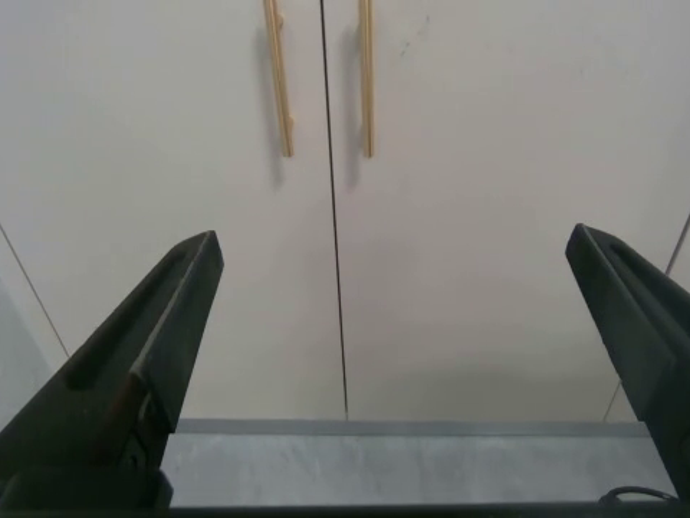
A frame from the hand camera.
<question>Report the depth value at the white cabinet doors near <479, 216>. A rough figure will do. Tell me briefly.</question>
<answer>The white cabinet doors near <479, 216> sits about 52 centimeters away.</answer>
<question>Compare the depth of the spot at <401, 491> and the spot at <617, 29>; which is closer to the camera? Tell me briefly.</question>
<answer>The spot at <617, 29>, I think.</answer>
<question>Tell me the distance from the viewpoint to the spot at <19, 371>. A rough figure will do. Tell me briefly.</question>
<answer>Looks like 64 centimeters.</answer>
